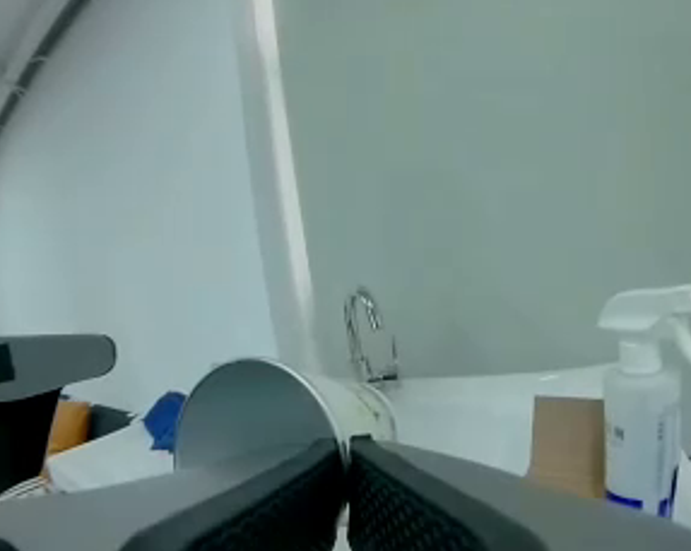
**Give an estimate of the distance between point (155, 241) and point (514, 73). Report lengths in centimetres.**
117.3 centimetres

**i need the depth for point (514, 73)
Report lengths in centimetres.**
I'd estimate 76.3 centimetres.

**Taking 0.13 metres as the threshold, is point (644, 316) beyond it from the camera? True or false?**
True.

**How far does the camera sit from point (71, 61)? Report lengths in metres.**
I'd estimate 1.475 metres.

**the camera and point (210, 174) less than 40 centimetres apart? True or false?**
False.

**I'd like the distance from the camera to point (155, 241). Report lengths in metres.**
The depth is 1.131 metres.

